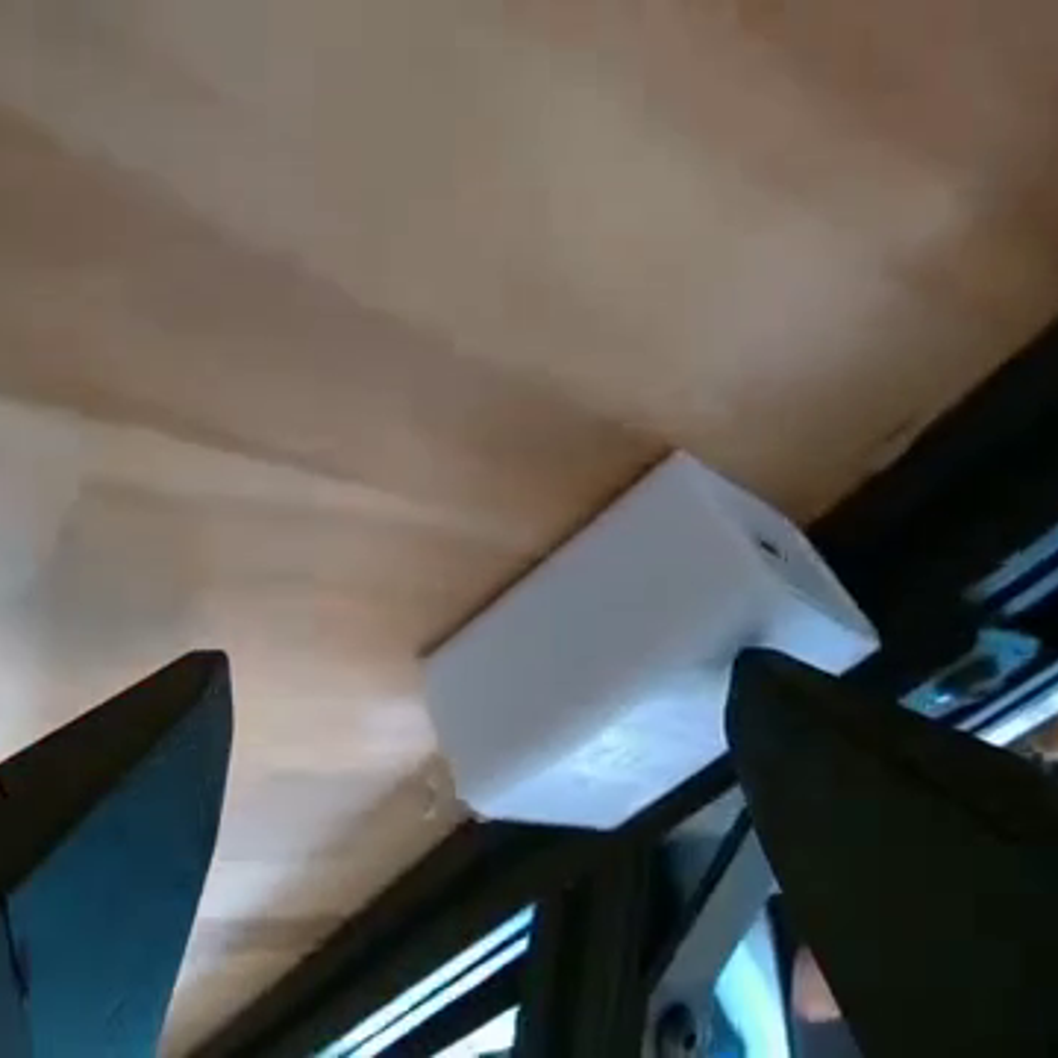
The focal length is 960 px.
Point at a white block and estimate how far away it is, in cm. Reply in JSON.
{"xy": [580, 677], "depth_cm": 11.2}
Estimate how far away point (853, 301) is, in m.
0.106
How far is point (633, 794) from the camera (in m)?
0.126
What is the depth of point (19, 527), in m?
0.092
